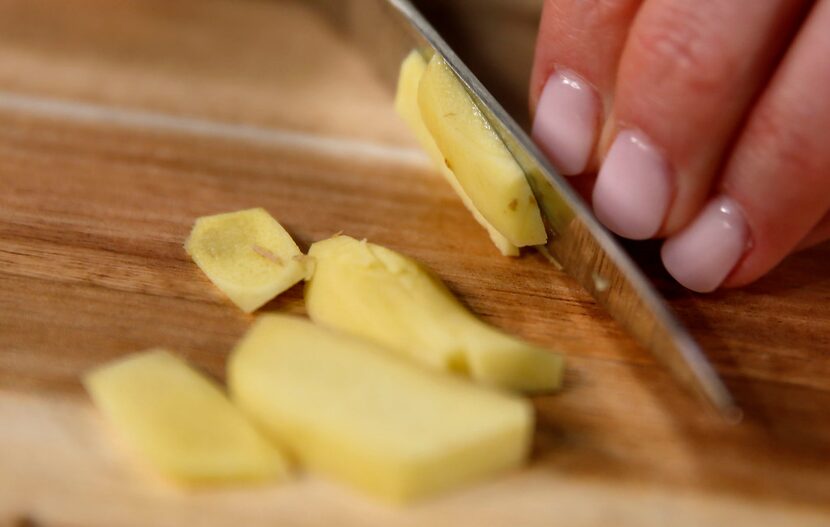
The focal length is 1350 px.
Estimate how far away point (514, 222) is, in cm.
17.0
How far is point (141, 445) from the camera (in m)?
0.145
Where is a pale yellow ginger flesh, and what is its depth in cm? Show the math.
Position in the image: (372, 411)
Edges: (228, 366), (522, 459)
Apparent size = √((522 − 228)² + (459 − 366)²) = 308 px
Real size ≈ 3.3 cm
Depth = focal length × real size / apparent size = 1350 × 3.3 / 308 = 14.5 cm
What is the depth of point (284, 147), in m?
0.203
